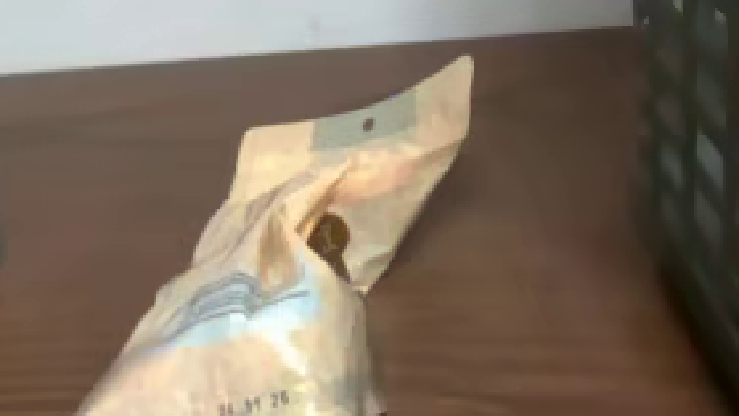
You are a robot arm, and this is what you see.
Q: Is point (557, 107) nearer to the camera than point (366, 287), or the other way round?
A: point (366, 287)
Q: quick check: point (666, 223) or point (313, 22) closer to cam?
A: point (666, 223)
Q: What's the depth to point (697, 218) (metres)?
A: about 0.305 metres
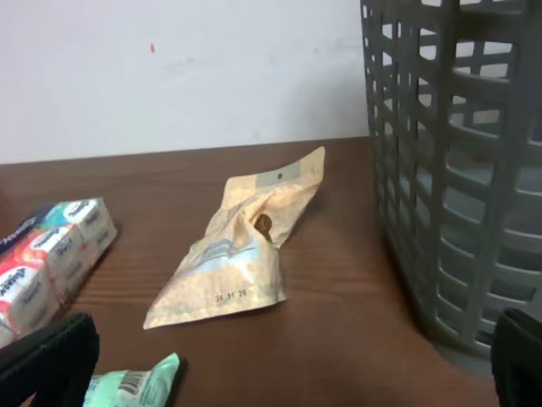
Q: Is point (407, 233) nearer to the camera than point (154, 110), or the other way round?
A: point (407, 233)
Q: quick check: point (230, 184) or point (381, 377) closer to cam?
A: point (381, 377)
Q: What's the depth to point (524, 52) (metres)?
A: about 0.126 metres
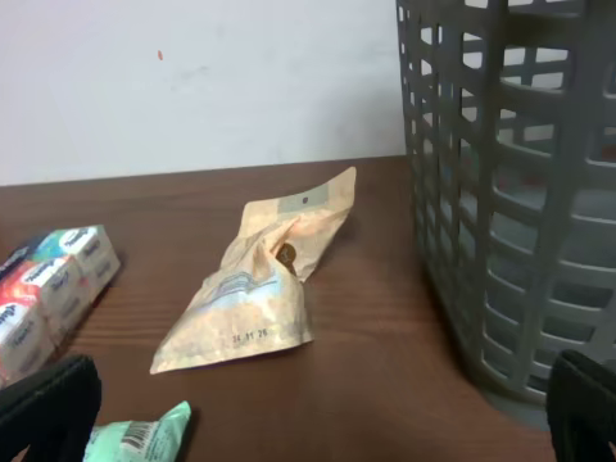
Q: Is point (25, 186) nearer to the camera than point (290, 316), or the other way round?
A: point (290, 316)
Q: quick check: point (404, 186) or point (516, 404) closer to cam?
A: point (516, 404)
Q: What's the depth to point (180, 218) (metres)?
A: about 0.518 metres
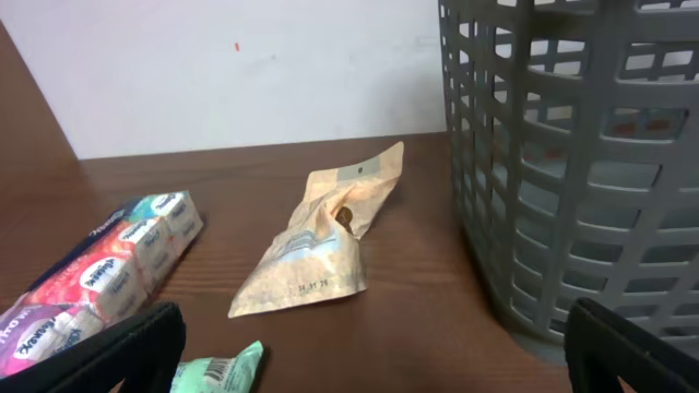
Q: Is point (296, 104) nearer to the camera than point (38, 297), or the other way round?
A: point (38, 297)
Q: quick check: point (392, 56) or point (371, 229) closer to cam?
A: point (371, 229)
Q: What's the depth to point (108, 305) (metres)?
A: about 0.285 metres
